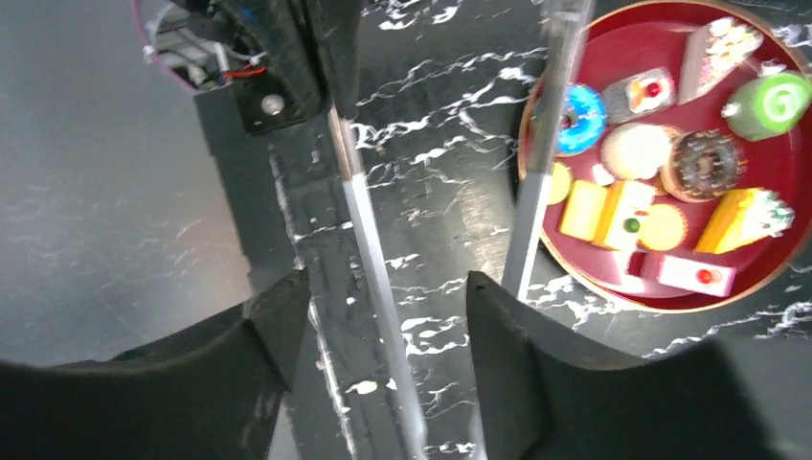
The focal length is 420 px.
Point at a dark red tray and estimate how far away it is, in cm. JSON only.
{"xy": [638, 35], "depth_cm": 41.6}
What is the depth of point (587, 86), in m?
0.416
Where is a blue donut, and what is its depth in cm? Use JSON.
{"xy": [584, 115], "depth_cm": 38.9}
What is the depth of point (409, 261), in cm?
42.4
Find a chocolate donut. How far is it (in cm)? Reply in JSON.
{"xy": [700, 172], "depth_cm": 38.9}
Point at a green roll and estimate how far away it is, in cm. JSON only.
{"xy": [768, 104], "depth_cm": 38.3}
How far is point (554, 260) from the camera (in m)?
0.424
